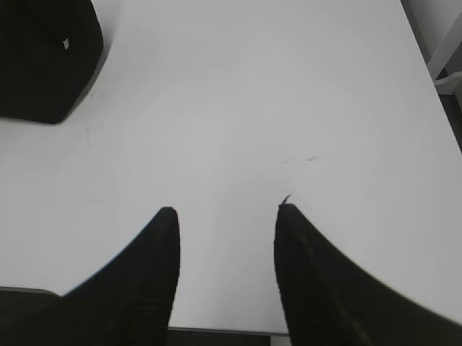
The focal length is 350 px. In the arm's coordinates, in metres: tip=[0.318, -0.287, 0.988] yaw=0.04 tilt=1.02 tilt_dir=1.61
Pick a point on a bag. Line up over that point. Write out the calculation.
Bag: at (47, 57)
Going straight down, the gripper lands at: (222, 333)
Offset right in the image ≈ -0.188 m
Offset up in the image ≈ 0.262 m
Image right, in the arm's axes = (cos(yaw), sin(yaw)) = (cos(0.04), sin(0.04)) = (0.999, 0.040)
Image up, in the arm's axes = (-sin(yaw), cos(yaw)) = (-0.040, 0.999)
Move = offset right × image right + offset up × image up = -0.188 × (0.999, 0.040) + 0.262 × (-0.040, 0.999) = (-0.198, 0.254) m
Target = tip + move = (0.318, -0.287) + (-0.198, 0.254) = (0.120, -0.033) m
Length of the move = √((-0.198)² + 0.254²) = 0.322 m
Lined up already (within 0.02 m)? 0.322 ≥ 0.02, so no
